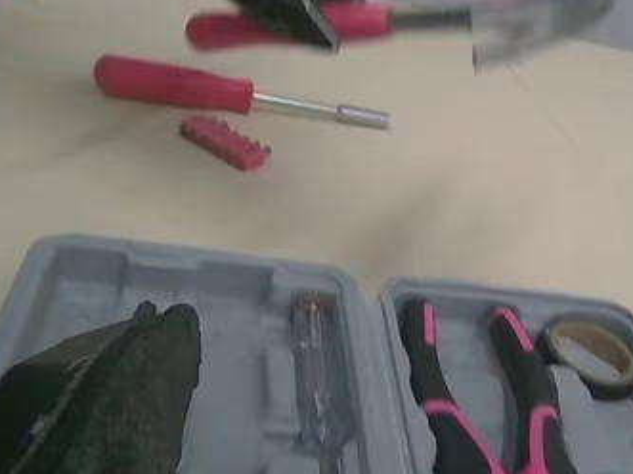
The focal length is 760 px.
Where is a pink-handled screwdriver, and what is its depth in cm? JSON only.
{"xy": [125, 77], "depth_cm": 40.3}
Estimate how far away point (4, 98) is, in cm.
37.8
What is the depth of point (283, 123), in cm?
43.8
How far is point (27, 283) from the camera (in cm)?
24.4
